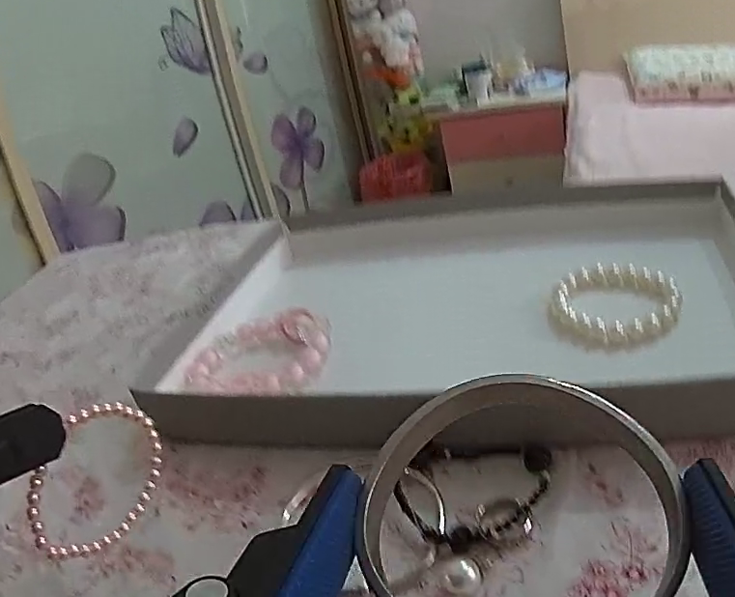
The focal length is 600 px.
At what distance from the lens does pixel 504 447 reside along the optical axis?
9.31 inches

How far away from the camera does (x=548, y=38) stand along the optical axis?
205.2cm

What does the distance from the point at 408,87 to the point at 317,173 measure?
47.7 centimetres

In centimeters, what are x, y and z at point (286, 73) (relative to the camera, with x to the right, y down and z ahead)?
(-30.6, -75.2, 192.7)

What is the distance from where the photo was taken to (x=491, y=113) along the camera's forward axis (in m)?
1.944

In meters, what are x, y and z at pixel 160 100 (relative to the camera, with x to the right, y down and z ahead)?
(-0.553, -0.494, 1.413)

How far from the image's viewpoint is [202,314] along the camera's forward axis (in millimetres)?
366

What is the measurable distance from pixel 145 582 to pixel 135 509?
0.160 ft

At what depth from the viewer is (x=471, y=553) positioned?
7.89 inches

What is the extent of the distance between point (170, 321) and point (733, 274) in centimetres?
38.9

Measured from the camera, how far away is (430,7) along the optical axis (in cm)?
214.5

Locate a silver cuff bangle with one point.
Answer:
(522, 399)

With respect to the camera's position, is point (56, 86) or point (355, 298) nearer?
point (355, 298)

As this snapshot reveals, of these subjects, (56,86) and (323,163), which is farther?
(323,163)

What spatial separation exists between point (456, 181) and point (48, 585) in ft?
6.641

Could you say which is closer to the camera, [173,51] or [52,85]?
[52,85]

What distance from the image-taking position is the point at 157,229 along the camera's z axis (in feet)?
4.641

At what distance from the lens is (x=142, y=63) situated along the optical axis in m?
1.340
